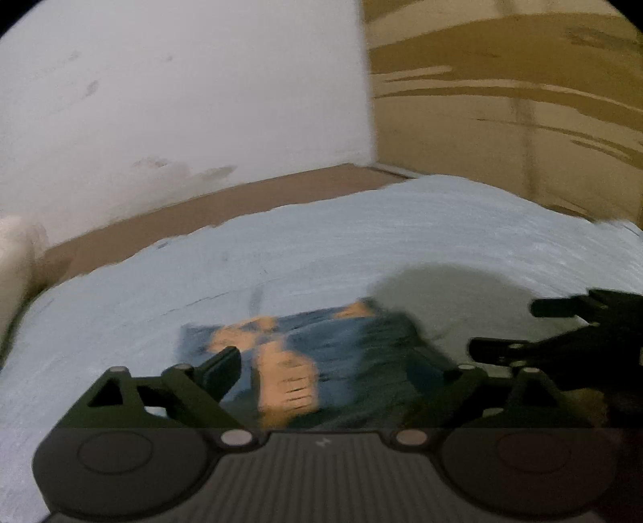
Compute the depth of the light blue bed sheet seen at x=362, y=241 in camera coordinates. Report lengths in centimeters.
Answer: Roughly 46.5 cm.
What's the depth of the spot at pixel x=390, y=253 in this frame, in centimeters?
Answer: Roughly 42.3 cm.
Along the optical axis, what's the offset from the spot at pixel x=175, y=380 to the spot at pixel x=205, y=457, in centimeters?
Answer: Roughly -3.6 cm.
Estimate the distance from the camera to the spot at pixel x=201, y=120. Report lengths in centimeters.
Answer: Roughly 115.6 cm.
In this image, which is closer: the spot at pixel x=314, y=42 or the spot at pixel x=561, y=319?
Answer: The spot at pixel x=561, y=319.
